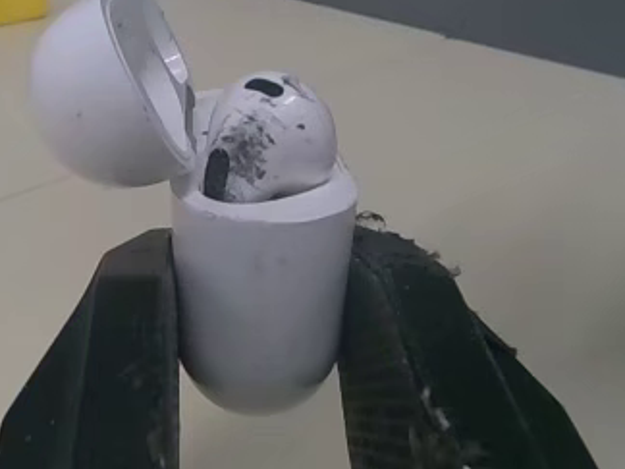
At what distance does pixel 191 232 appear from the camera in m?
0.08

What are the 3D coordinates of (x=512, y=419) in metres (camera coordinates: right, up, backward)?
(0.016, -0.015, -0.067)

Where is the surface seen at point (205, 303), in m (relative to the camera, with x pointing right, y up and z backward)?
(-0.011, -0.007, -0.080)

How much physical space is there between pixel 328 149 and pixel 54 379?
3.6cm

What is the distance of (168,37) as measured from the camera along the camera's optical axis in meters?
0.08

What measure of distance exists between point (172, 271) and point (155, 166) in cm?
1.2

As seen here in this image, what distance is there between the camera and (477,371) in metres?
0.07

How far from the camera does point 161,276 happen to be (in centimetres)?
7.8

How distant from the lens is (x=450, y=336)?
0.07 m

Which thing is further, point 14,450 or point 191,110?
point 191,110

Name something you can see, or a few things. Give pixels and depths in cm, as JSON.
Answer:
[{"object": "small white plastic earbud case", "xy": [255, 276], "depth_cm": 7.7}]

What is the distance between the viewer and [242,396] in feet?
0.28

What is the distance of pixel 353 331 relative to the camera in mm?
83

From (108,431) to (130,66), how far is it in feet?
0.11

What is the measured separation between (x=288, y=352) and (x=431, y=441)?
2.2cm

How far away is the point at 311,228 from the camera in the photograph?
7.6 centimetres
